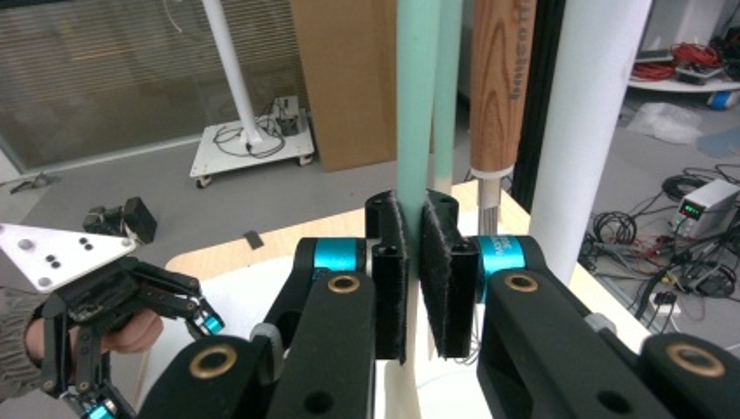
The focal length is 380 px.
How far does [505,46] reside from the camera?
0.421 feet

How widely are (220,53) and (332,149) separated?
0.792 metres

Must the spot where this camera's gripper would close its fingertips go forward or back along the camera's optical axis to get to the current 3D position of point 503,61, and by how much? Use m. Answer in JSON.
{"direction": "forward", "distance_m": 0.019}

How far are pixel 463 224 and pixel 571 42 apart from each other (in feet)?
1.661

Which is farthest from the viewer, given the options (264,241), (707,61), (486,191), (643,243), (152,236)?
(707,61)

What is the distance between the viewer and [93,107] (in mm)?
2306

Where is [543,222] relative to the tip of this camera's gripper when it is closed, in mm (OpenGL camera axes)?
(53, 4, -22)

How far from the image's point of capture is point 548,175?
0.124m

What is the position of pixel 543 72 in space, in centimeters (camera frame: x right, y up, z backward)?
(56.5, 44.5, -122.5)

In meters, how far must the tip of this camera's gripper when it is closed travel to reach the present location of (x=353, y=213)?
0.553

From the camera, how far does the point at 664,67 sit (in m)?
2.172

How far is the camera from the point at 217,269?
58.2cm

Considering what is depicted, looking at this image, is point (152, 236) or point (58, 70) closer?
point (152, 236)

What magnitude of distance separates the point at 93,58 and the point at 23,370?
2.460 metres

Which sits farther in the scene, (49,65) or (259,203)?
(49,65)

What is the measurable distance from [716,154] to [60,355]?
94.86 inches

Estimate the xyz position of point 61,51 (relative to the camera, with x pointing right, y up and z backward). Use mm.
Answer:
(-1732, 888, -2113)

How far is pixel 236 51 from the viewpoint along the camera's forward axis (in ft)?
7.386

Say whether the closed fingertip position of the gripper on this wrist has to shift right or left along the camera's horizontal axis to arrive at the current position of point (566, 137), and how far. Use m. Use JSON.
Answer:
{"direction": "right", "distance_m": 0.050}

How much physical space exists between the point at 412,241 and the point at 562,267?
0.067m

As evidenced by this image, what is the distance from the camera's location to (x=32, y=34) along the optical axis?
2041 mm

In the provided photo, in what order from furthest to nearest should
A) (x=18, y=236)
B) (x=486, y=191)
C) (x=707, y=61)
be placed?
(x=707, y=61) > (x=18, y=236) > (x=486, y=191)

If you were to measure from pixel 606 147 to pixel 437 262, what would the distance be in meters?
0.069

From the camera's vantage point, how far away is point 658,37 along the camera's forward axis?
2.465 metres

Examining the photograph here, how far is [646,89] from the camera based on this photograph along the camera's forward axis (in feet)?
7.550

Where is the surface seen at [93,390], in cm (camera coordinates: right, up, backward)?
(-19.9, -13.1, -27.1)

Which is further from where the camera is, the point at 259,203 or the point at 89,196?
the point at 89,196
